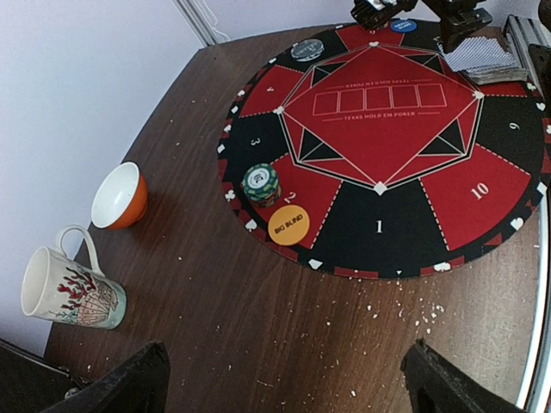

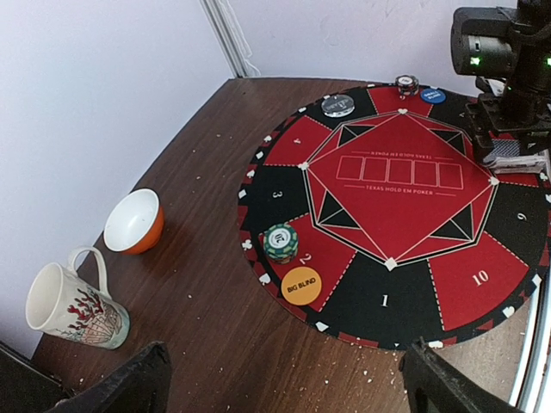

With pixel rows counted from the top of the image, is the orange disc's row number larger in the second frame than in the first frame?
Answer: yes
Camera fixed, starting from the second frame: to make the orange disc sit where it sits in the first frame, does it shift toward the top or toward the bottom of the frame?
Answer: toward the top
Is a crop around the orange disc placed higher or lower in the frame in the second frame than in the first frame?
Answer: lower
